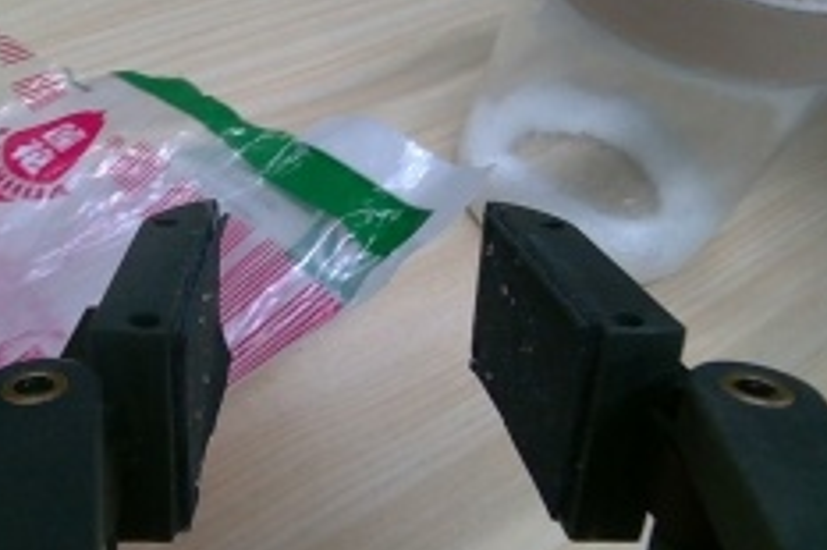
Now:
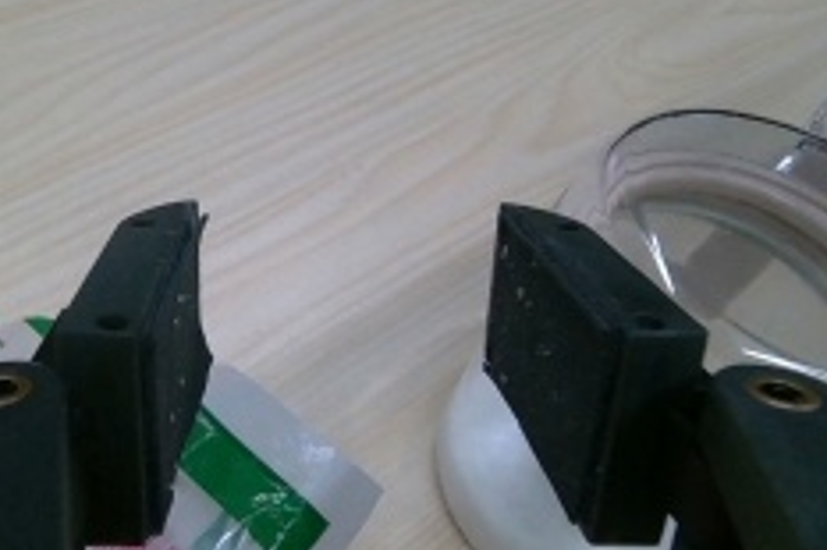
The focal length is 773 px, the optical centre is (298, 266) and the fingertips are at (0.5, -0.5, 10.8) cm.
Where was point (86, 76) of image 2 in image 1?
out of view
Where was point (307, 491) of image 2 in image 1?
[405, 197]
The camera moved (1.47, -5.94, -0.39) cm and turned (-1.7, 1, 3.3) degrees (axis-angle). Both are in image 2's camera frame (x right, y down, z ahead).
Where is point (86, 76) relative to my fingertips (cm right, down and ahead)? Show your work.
Match in image 1: out of view, so can't triangulate
Depth by eye ≈ 30.4 cm
Right of the camera = (x − centre x) × depth / focal length = (86 − 298) × 30.4 / 773 = -8.3 cm
Down from the camera = (y − centre y) × depth / focal length = (76 − 266) × 30.4 / 773 = -7.5 cm
From the fingertips = (right, down, depth) − fingertips = (-8.3, -7.5, 30.4) − (0.5, -0.5, 10.8) = (-8.8, -7.0, 19.6) cm
Between the fingers? no
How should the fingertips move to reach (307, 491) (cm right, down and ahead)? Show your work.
Match in image 1: (405, 197)
Lens distortion: small
With the camera's turn undone = (405, 197) rotated by (1.7, -1, -3.3) degrees = (387, 168)
Parallax in y = 168 − 491 = -323 px
Pixels from centre = 168 − 266 = -98 px
Depth = (focal length × move down − pixels from centre × move ahead) / parallax = (773 × (-5.94) − (-98) × (-0.39)) / (-323) = (-4591.62 − 38.22) / (-323) = -4629.84 / (-323) = 14.3 cm
Right of the camera = (x − centre x) × depth / focal length = (307 − 298) × 14.3 / 773 = 0.2 cm
Down from the camera = (y − centre y) × depth / focal length = (491 − 266) × 14.3 / 773 = 4.2 cm
From the fingertips = (right, down, depth) − fingertips = (0.2, 4.2, 14.3) − (0.5, -0.5, 10.8) = (-0.3, 4.7, 3.5) cm
Between the fingers? no
